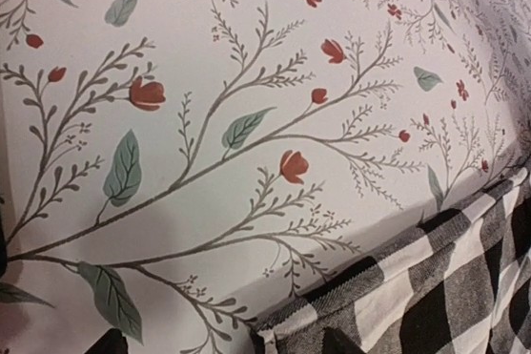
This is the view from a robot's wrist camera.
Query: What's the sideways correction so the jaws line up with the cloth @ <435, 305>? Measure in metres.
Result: right: 0.117
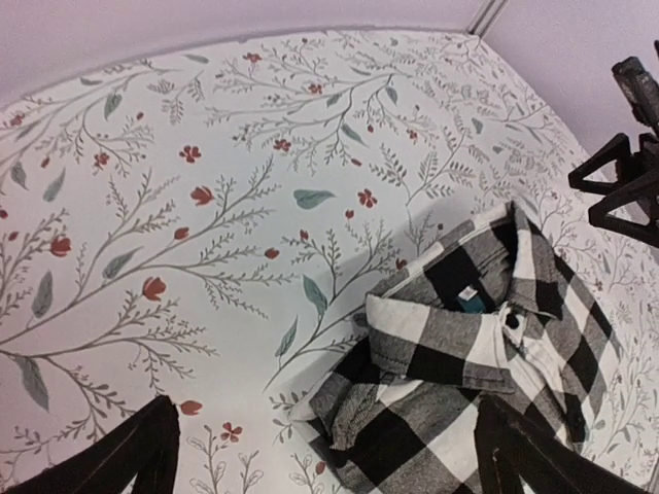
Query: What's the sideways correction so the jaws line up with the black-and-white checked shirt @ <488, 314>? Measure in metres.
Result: right: 0.110
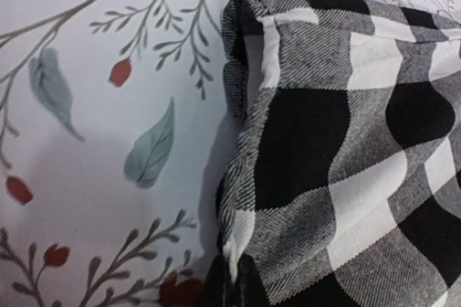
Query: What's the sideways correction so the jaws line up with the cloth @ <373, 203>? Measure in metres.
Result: right: 0.059
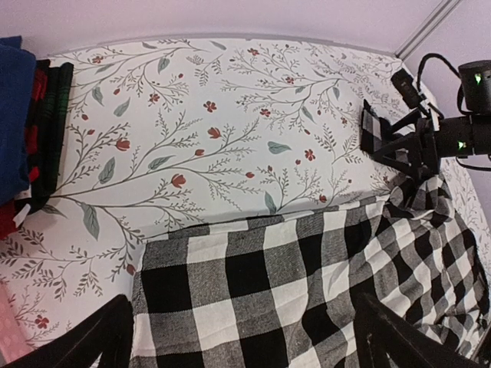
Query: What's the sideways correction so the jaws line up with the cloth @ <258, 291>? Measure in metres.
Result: right: 0.013
